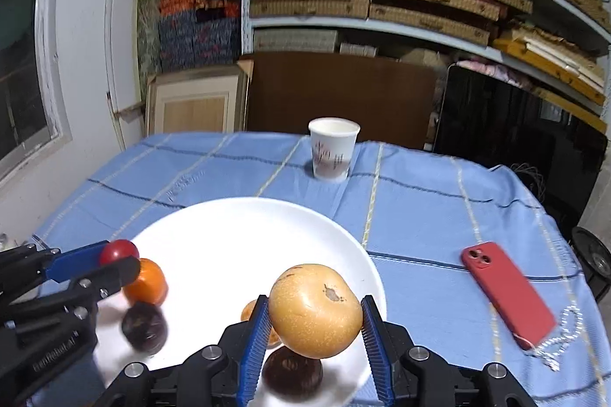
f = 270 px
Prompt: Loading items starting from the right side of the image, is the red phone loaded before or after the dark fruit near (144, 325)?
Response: Before

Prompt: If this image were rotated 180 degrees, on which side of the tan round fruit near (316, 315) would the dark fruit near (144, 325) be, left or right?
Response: Right

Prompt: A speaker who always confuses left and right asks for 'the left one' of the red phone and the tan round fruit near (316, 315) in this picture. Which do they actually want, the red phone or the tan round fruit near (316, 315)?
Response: The red phone

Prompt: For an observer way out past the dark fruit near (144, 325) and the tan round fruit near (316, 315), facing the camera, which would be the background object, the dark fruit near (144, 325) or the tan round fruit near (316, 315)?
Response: The tan round fruit

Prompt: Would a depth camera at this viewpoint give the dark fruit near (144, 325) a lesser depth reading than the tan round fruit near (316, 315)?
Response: No

